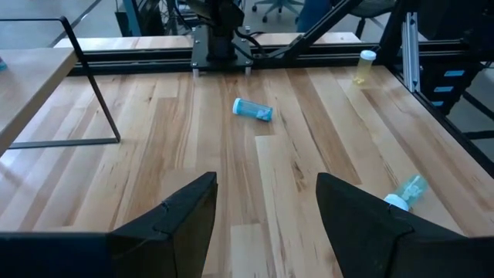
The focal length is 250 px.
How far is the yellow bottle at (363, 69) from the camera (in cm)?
47.1
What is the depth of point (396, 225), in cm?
6.3
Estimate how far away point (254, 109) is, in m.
0.410
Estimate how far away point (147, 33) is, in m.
1.661
